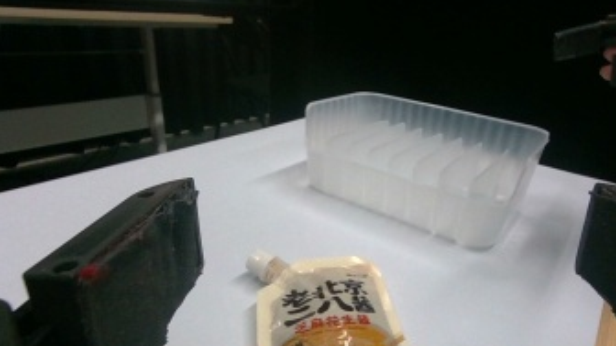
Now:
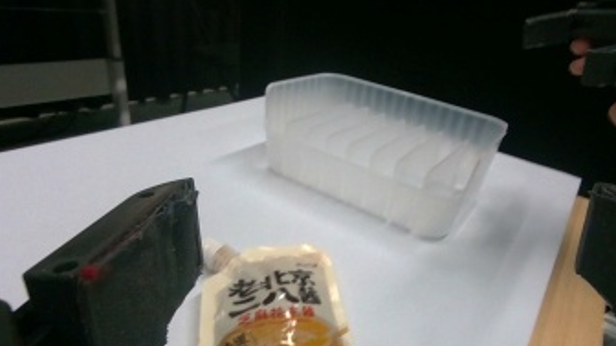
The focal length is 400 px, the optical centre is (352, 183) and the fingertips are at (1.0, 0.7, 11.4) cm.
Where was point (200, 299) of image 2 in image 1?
[256, 309]
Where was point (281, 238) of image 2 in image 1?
[328, 251]
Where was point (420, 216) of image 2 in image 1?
[465, 227]
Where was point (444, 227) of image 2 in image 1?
[490, 238]
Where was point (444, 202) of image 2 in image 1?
[488, 212]
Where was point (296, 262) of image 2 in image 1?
[345, 273]
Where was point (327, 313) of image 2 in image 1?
[382, 322]
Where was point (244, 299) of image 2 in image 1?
[298, 308]
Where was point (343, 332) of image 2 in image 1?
[400, 340]
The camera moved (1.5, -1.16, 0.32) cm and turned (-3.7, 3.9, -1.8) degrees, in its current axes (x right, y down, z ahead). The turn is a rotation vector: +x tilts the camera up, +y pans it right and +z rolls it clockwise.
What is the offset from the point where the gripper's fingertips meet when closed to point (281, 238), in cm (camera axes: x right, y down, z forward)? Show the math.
Same point in image 1: (328, 251)
Lens distortion: small
Corrected for the turn = (328, 251) rotated by (3.7, -3.9, 1.8) degrees = (299, 224)
Parallax in x = 299 - 281 = 18 px
Pixels from centre = 299 - 352 = -53 px
Depth = (focal length * move right - pixels from centre * move ahead) / parallax = (400 * 1.5 - (-53) * 0.32) / 18 = (600 - (-16.96)) / 18 = 616.96 / 18 = 34.3 cm
Right of the camera = (x - centre x) * depth / focal length = (281 - 352) * 34.3 / 400 = -6.1 cm
Down from the camera = (y - centre y) * depth / focal length = (238 - 183) * 34.3 / 400 = 4.7 cm
Offset = (right, down, depth) - fingertips = (-6.1, 4.7, 34.3) - (1.0, 0.7, 11.4) = (-7.1, 4.0, 22.9) cm
Between the fingers? no
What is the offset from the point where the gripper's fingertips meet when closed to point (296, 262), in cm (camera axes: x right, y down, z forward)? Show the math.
Same point in image 1: (345, 273)
Lens distortion: small
Corrected for the turn = (345, 273) rotated by (3.7, -3.9, 1.8) degrees = (316, 246)
Parallax in x = 316 - 296 = 20 px
Pixels from centre = 316 - 352 = -36 px
Depth = (focal length * move right - pixels from centre * move ahead) / parallax = (400 * 1.5 - (-36) * 0.32) / 20 = (600 - (-11.52)) / 20 = 611.52 / 20 = 30.6 cm
Right of the camera = (x - centre x) * depth / focal length = (296 - 352) * 30.6 / 400 = -4.3 cm
Down from the camera = (y - centre y) * depth / focal length = (262 - 183) * 30.6 / 400 = 6.0 cm
Offset = (right, down, depth) - fingertips = (-4.3, 6.0, 30.6) - (1.0, 0.7, 11.4) = (-5.3, 5.3, 19.2) cm
Between the fingers? no
